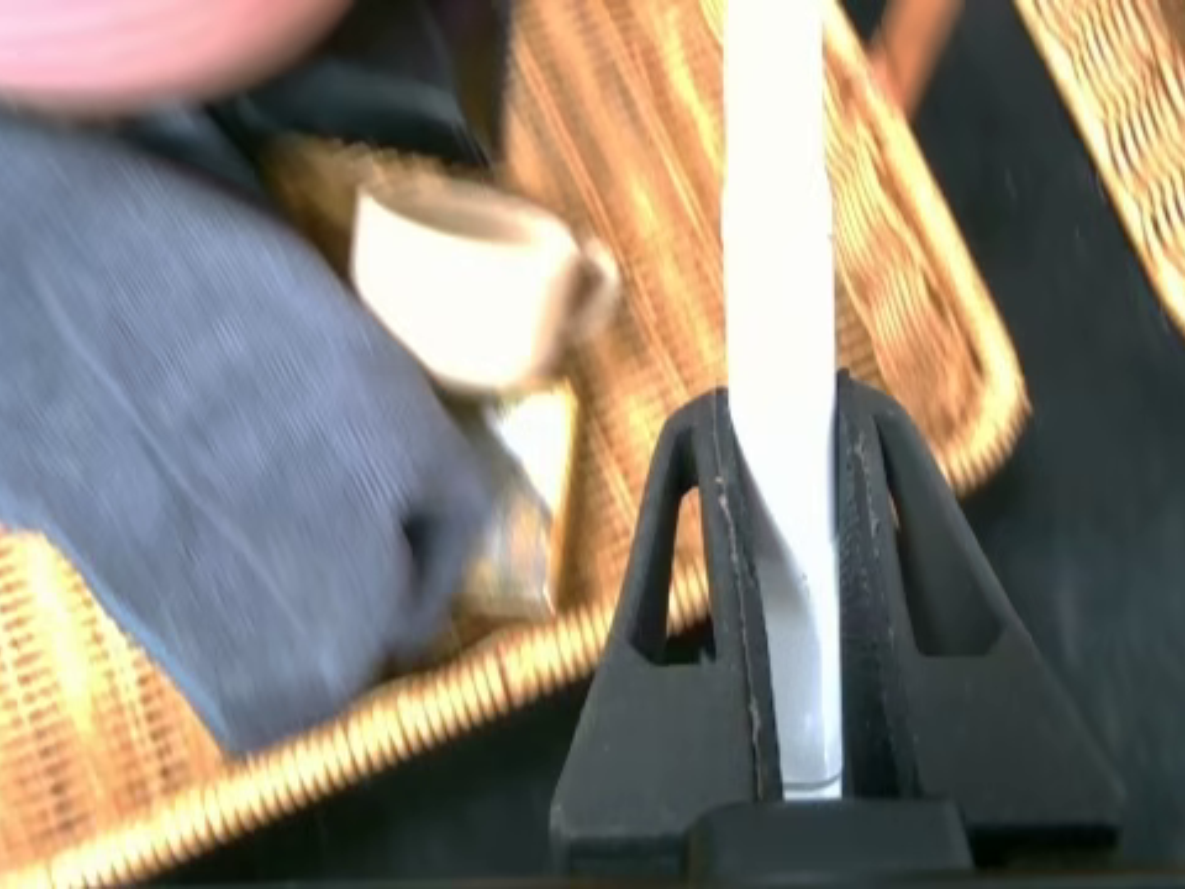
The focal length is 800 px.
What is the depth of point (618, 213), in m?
0.259
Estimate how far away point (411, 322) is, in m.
0.197
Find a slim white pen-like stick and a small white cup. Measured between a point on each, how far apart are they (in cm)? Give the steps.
Slim white pen-like stick: at (773, 295), depth: about 10.9 cm
Small white cup: at (472, 280), depth: about 20.2 cm
Offset across the image: about 7.2 cm
Depth offset = 20.2 - 10.9 = 9.3 cm
Distance = sqrt(offset across the image^2 + depth offset^2) = sqrt(7.2^2 + 9.3^2) = 11.8 cm
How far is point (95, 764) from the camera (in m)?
0.219
